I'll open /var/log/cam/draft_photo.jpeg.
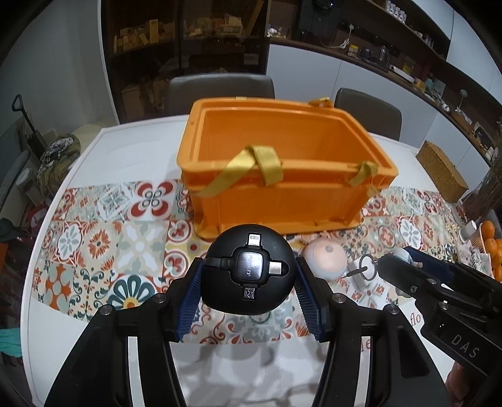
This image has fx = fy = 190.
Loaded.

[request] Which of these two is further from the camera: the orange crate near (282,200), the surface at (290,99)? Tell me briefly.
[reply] The more distant is the surface at (290,99).
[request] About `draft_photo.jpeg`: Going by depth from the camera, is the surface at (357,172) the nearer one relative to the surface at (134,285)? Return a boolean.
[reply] true
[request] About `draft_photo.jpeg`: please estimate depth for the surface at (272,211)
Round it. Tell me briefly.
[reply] 11 inches from the camera.
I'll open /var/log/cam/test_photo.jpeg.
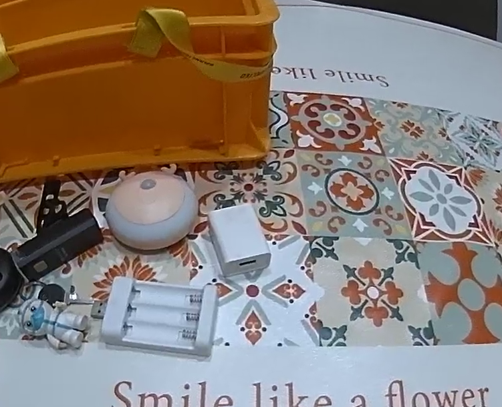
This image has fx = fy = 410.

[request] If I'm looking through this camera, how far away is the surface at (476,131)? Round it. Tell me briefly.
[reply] It's 18 inches away.
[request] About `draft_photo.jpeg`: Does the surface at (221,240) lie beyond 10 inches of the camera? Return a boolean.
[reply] false
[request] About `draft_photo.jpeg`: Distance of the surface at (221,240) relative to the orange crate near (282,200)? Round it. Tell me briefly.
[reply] Somewhere around 6 inches.
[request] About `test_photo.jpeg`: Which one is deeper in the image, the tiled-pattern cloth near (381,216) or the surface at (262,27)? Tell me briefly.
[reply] The tiled-pattern cloth near (381,216).
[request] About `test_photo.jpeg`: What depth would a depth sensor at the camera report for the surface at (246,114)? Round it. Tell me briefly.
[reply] 14 inches or so.
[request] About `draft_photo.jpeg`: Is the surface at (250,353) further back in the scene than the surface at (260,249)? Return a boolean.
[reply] true
